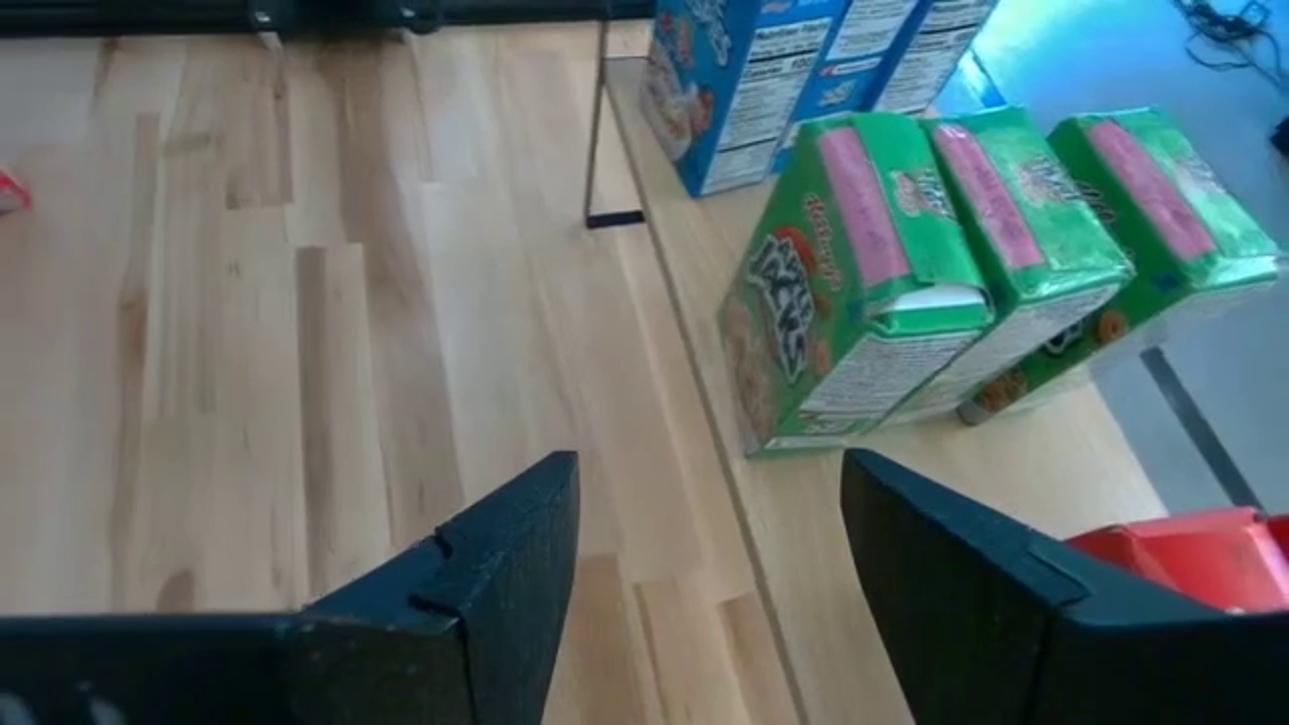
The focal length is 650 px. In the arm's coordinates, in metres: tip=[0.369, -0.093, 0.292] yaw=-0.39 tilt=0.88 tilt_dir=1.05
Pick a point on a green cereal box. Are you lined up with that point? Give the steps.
Green cereal box: pixel (856, 305)
Where the gripper would land if it went straight down: (594, 648)
Gap right in the image ≈ 0.050 m
Gap up in the image ≈ 0.064 m
Image right, in the arm's axes = (cos(yaw), sin(yaw)) = (cos(-0.39), sin(-0.39)) = (0.925, -0.380)
Image up, in the arm's axes = (-sin(yaw), cos(yaw)) = (0.380, 0.925)
Move = gap right * image right + gap up * image up = 0.050 * (0.925, -0.380) + 0.064 * (0.380, 0.925) = (0.071, 0.040) m
New position = tip + move = (0.369, -0.093) + (0.071, 0.040) = (0.440, -0.053) m
Distance to move = sqrt(0.071^2 + 0.040^2) = 0.081 m
Lined up (within 0.02 m)? 0.081 >= 0.02, so no
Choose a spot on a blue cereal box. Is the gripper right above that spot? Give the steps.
Blue cereal box: pixel (867, 31)
Where the gripper would land if it went straight down: (594, 648)
Gap right in the image ≈ 0.088 m
Gap up in the image ≈ 0.221 m
Image right, in the arm's axes = (cos(yaw), sin(yaw)) = (cos(-0.39), sin(-0.39)) = (0.925, -0.380)
Image up, in the arm's axes = (-sin(yaw), cos(yaw)) = (0.380, 0.925)
Move = gap right * image right + gap up * image up = 0.088 * (0.925, -0.380) + 0.221 * (0.380, 0.925) = (0.165, 0.171) m
New position = tip + move = (0.369, -0.093) + (0.165, 0.171) = (0.534, 0.078) m
Distance to move = sqrt(0.165^2 + 0.171^2) = 0.238 m
Lined up (within 0.02 m)? 0.238 >= 0.02, so no
